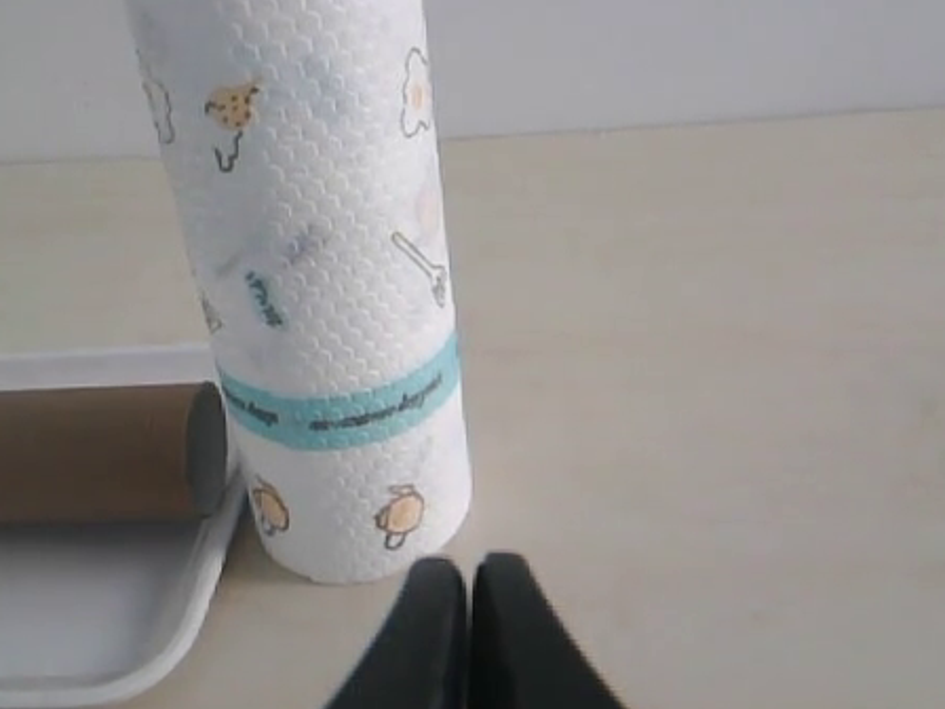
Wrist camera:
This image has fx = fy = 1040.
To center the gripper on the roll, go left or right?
Left
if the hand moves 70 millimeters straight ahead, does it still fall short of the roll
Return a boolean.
True
